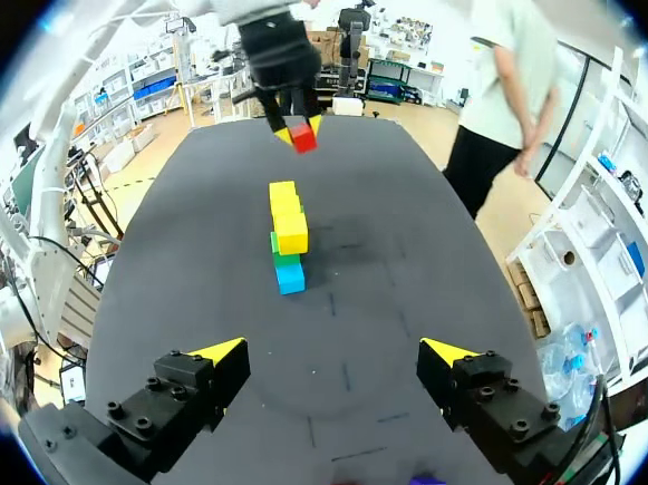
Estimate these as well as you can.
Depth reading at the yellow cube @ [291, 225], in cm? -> 23.0
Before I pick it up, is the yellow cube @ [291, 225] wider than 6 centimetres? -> no
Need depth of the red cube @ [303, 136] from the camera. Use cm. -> 29.4
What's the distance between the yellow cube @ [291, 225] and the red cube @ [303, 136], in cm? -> 15.2
